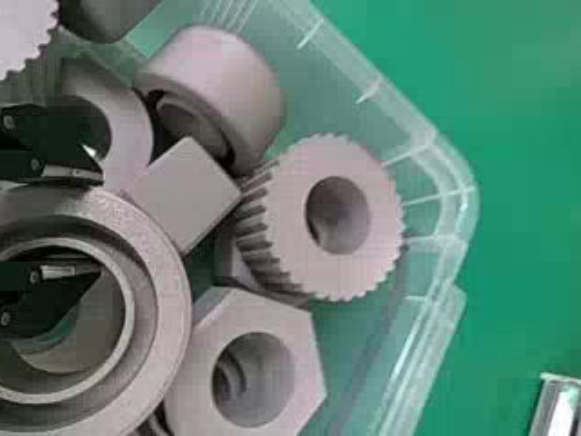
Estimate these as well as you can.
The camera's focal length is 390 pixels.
Query: please estimate depth for pixel <351, 369>
(Unit: centimetres) A rough figure will do.
Result: 24 cm
Query: For this photo, is pixel <403, 131> or pixel <471, 86> closer to the camera?
Result: pixel <403, 131>
Query: Quick one: pixel <434, 97> nearer the lens than pixel <396, 395>?
Result: no
Query: Find the distance between pixel <462, 102> and the camera. (Unit: centimetres) A rough figure will do.
Result: 49 cm
